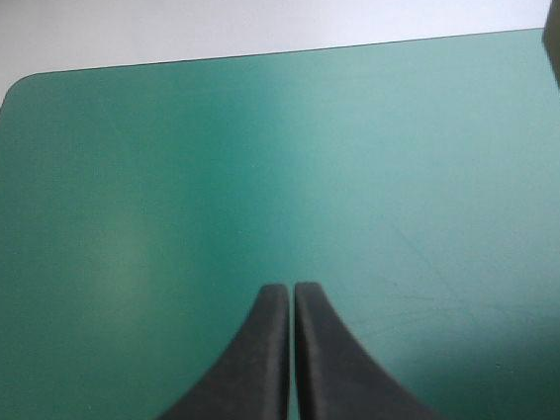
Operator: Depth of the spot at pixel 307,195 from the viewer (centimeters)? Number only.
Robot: 38.7
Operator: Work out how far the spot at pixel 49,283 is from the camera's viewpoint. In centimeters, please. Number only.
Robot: 36.7
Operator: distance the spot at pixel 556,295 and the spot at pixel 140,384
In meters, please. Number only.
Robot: 0.275
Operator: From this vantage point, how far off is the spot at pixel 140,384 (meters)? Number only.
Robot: 0.319
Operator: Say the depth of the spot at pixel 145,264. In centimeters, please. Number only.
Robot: 36.8
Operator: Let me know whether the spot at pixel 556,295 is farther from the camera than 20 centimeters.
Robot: Yes
